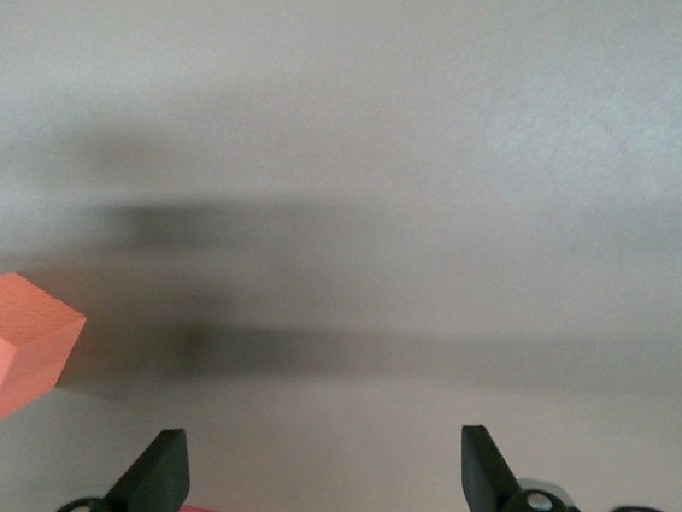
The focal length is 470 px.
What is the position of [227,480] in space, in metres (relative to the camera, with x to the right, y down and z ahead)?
(-0.080, 0.158, 0.326)

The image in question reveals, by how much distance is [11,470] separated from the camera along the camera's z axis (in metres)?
0.35

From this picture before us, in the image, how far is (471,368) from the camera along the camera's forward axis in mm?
288

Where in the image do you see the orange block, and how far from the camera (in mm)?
(16, 345), 264 mm

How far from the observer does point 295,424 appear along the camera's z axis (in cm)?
31.1

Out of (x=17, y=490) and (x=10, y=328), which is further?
(x=17, y=490)

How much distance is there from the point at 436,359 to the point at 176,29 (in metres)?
0.25

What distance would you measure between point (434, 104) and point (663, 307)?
180 mm

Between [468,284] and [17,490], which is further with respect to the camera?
[17,490]

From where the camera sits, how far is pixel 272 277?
0.30m

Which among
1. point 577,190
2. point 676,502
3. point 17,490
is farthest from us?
point 17,490

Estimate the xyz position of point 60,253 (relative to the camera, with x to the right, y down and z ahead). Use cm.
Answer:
(-18.7, -0.1, 31.5)

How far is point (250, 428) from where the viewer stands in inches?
12.47

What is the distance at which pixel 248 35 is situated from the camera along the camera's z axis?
0.900 feet

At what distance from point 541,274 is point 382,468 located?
164mm

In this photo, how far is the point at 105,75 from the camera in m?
0.29

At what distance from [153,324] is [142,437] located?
0.09 metres

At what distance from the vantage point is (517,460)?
294 millimetres
